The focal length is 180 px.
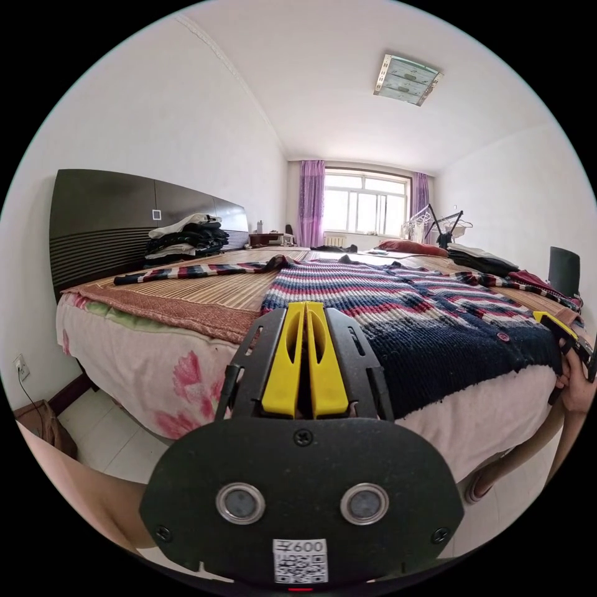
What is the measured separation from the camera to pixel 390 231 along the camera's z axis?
14.145ft

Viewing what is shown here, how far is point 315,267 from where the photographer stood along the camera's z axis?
1.922ft

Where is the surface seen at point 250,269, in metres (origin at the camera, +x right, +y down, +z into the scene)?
(-0.148, -0.101, 0.503)

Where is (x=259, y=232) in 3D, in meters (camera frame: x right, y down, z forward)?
(-0.705, -1.203, 2.779)

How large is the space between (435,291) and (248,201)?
9.636ft

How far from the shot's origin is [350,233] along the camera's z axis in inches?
176.69

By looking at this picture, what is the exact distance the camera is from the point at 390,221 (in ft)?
13.84

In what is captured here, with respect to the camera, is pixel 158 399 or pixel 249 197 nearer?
pixel 158 399

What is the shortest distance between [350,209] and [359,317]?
16.567 ft

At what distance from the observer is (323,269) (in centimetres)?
54.8

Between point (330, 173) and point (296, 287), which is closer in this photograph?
point (296, 287)

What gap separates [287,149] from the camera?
3407mm

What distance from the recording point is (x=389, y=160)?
10.400 feet

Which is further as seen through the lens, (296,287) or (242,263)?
(242,263)

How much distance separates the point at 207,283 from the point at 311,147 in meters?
4.73

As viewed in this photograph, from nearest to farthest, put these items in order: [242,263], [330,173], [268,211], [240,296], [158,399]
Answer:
[158,399], [240,296], [242,263], [268,211], [330,173]

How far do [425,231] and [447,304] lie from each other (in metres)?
4.23

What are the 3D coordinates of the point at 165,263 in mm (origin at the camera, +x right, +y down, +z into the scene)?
(-797, -231, 833)

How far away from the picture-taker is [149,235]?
775mm

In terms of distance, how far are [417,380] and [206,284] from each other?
41.1cm

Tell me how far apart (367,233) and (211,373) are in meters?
5.08

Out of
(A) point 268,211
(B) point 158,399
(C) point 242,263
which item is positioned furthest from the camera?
(A) point 268,211

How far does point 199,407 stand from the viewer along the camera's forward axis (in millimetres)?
153
